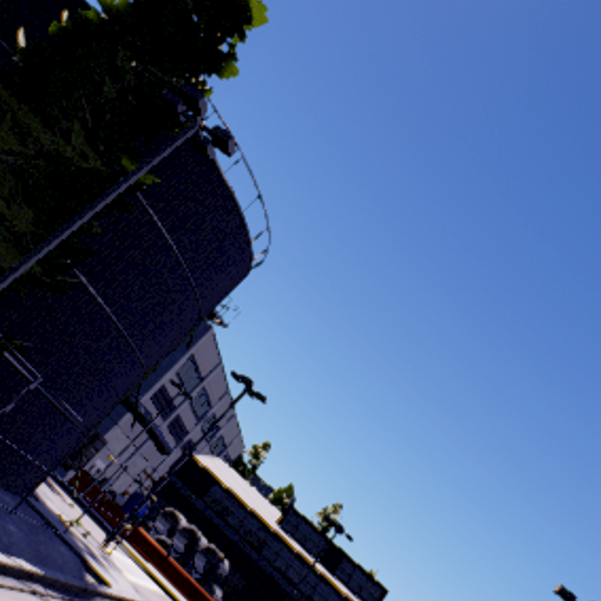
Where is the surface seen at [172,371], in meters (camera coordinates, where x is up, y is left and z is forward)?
(-5.06, 9.85, 55.19)

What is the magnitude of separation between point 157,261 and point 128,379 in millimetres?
5362

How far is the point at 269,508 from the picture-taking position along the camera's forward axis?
67488 mm

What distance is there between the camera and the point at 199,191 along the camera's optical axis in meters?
24.4

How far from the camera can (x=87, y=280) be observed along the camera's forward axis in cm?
2262

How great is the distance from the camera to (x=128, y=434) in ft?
186

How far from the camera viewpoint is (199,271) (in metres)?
26.3

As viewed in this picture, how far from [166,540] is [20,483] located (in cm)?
2956

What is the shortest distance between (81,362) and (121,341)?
62.7 inches

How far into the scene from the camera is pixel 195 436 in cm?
7191

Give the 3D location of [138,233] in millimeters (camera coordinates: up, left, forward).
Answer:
(2451, 5420, 23288)

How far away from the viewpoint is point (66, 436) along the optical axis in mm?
25868

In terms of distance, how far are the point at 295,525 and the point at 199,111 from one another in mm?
51445

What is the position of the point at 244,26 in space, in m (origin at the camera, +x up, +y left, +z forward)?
(9.04, 1.79, 21.25)

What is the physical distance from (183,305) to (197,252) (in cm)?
234

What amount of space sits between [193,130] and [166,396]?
142 feet

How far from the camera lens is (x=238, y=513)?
5978 centimetres

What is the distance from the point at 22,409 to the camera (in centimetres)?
2292
